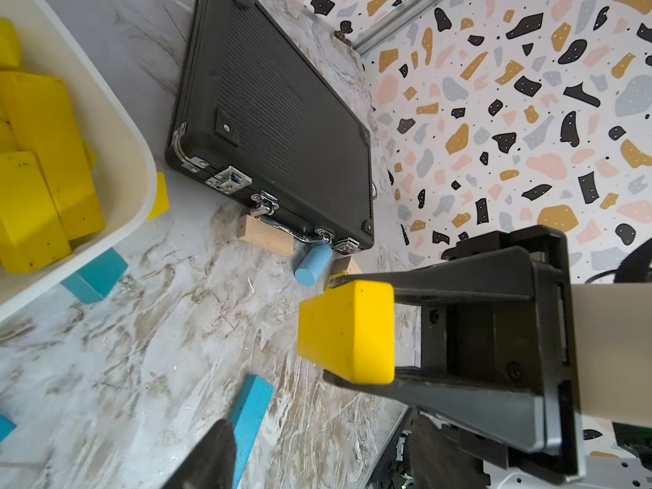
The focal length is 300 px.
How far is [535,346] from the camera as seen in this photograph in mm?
117

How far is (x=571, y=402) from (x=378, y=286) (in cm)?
9.4

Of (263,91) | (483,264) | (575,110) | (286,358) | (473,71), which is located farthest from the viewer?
(473,71)

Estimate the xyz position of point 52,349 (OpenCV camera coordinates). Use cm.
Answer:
(-18.1, 6.5, 19.4)

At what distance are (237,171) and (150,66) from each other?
0.129 m

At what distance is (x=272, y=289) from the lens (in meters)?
0.357

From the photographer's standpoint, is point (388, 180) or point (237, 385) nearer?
point (237, 385)

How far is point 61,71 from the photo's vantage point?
0.189 metres

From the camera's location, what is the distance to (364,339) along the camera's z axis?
3.67 inches

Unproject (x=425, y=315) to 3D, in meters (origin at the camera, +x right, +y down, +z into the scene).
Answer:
(0.058, 0.040, 0.175)

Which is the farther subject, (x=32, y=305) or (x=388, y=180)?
(x=388, y=180)

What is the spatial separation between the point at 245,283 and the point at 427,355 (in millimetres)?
218

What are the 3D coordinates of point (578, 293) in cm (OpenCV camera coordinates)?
(10.7, 2.0, 12.8)

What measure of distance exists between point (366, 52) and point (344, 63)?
15.9 cm

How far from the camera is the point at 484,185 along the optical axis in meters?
0.675

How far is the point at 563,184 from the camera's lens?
23.80 inches

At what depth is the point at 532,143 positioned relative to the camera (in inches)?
24.46

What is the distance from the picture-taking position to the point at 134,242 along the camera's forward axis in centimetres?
24.7

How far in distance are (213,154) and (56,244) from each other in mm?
125

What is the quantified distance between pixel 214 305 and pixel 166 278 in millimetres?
52

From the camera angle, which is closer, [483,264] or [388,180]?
[483,264]

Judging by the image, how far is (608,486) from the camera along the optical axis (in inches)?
13.20

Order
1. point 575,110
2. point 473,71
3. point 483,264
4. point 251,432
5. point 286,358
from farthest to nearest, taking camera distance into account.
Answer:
1. point 473,71
2. point 575,110
3. point 286,358
4. point 251,432
5. point 483,264
